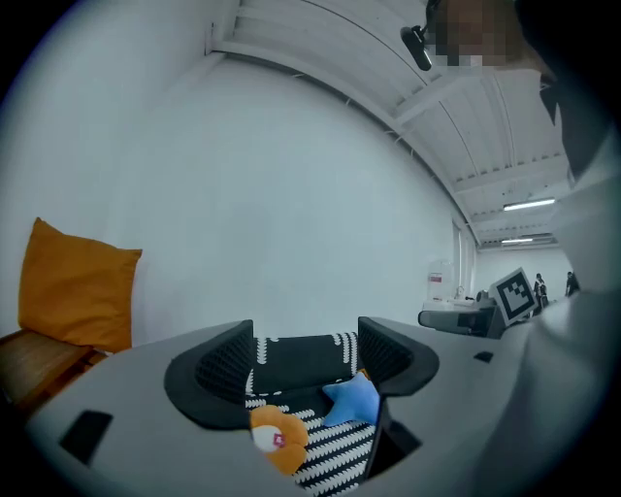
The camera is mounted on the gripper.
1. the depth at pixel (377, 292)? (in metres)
1.008 metres or so.
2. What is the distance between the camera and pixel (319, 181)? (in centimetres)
I'd say 86.6 centimetres.
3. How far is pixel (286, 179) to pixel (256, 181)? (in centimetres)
Approximately 17.0 centimetres.
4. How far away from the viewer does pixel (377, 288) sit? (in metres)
1.011 metres, roughly.
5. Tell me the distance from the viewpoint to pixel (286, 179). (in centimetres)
It's 77.5 centimetres away.
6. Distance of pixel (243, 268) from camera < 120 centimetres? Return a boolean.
true
